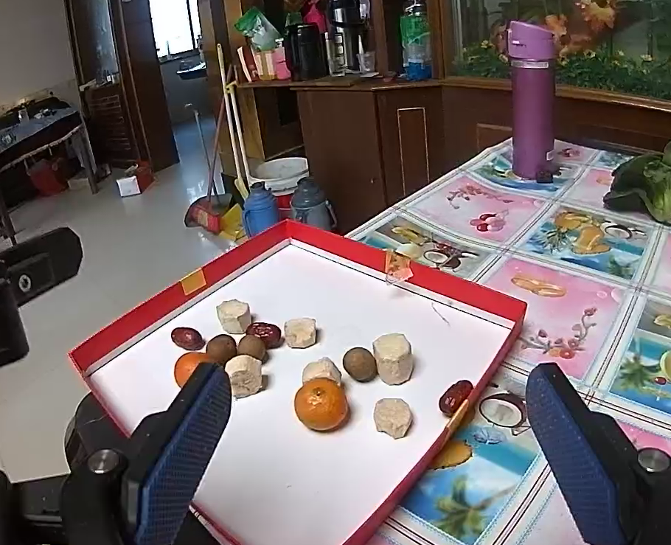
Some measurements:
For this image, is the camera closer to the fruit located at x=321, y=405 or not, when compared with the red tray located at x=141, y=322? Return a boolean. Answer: True
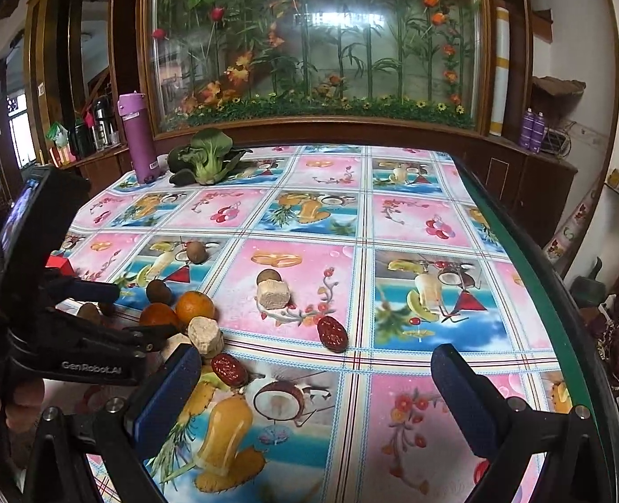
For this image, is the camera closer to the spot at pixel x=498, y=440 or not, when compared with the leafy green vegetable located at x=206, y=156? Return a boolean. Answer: True
